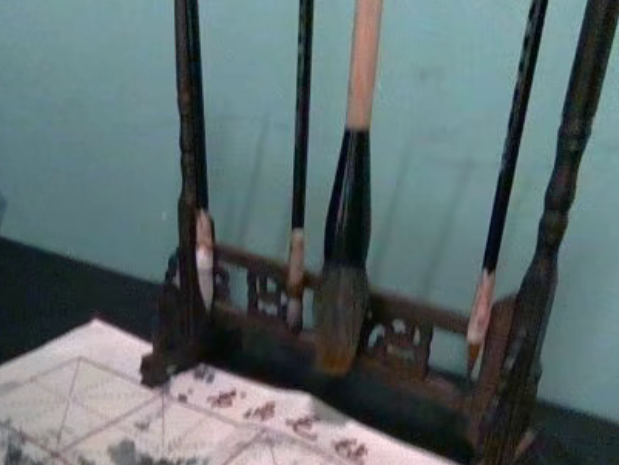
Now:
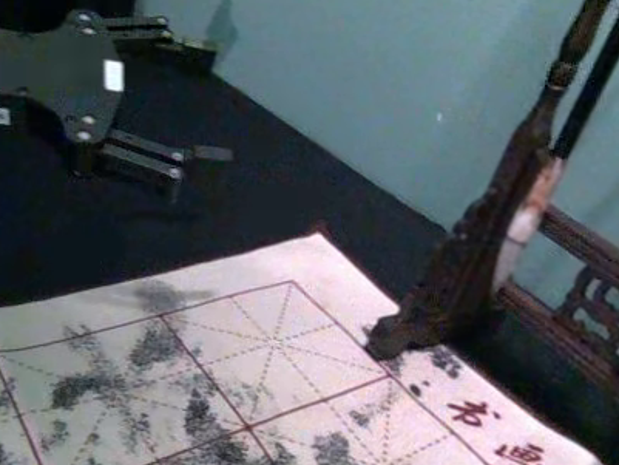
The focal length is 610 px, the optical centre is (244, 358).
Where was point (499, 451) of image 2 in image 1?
[246, 415]
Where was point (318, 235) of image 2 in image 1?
[95, 322]
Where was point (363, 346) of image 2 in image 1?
[140, 382]
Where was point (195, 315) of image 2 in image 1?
[3, 399]
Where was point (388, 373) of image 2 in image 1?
[161, 392]
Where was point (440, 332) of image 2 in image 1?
[191, 354]
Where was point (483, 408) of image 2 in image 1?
[233, 393]
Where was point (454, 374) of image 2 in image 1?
[210, 379]
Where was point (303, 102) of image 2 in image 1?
[70, 235]
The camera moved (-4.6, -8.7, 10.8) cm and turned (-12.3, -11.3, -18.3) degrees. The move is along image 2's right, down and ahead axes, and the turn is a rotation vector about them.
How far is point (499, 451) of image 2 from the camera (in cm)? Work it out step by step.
In image 1: (246, 415)
Lens distortion: small
Without the rotation = (246, 415) rotated by (12.3, 11.3, 18.3) degrees = (369, 302)
Disparity in y = 302 - 451 = -149 px
Pixels from centre = 302 - 358 = -56 px
Depth = (focal length * move down - pixels from centre * move ahead) / disparity = (610 * (-8.7) - (-56) * 10.8) / (-149) = (-5307 - (-604.8)) / (-149) = -4702.2 / (-149) = 31.6 cm
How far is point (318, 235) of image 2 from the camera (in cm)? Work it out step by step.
In image 1: (95, 322)
Lens distortion: small
Without the rotation = (95, 322) rotated by (12.3, 11.3, 18.3) degrees = (253, 164)
Disparity in y = 164 - 235 = -71 px
Pixels from centre = 164 - 358 = -194 px
Depth = (focal length * move down - pixels from centre * move ahead) / disparity = (610 * (-8.7) - (-194) * 10.8) / (-71) = (-5307 - (-2095.2)) / (-71) = -3211.8 / (-71) = 45.2 cm
